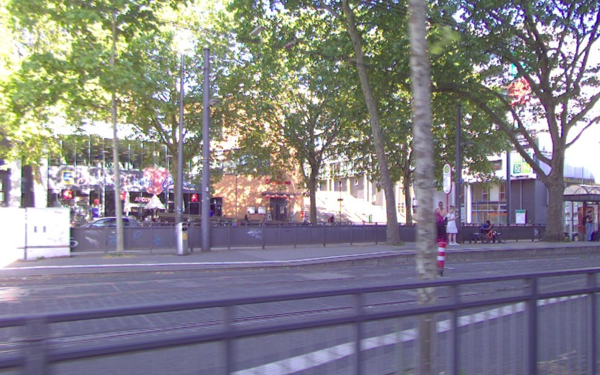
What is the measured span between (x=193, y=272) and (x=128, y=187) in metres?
49.9

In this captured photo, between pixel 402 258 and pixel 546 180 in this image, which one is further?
pixel 546 180

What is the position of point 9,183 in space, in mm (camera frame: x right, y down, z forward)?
(-27318, -376, 44561)

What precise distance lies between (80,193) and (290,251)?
46.5 meters

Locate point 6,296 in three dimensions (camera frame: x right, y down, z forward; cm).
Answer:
(-507, 180, 811)

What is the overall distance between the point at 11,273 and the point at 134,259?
3335 mm

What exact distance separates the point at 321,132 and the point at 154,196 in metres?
24.0

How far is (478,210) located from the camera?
73.3 metres

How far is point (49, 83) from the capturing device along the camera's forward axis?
44.8 feet

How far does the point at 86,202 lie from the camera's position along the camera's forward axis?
55265 millimetres

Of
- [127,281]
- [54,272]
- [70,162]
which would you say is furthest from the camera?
[70,162]

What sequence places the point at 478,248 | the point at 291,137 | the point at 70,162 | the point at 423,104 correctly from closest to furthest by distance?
the point at 423,104
the point at 478,248
the point at 291,137
the point at 70,162

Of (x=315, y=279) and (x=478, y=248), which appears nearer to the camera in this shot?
(x=315, y=279)

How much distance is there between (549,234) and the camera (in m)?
25.6

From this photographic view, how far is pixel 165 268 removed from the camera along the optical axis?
11.9m

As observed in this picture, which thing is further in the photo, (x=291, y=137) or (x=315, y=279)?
(x=291, y=137)

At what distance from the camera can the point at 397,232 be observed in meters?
21.6

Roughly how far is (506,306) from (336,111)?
37.8 meters

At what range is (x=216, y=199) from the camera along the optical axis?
216 feet

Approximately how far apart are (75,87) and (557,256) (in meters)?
16.8

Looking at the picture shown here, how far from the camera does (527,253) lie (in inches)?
728

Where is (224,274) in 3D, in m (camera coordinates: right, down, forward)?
(-1.82, 2.01, 11.36)

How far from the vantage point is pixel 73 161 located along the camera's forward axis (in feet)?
180
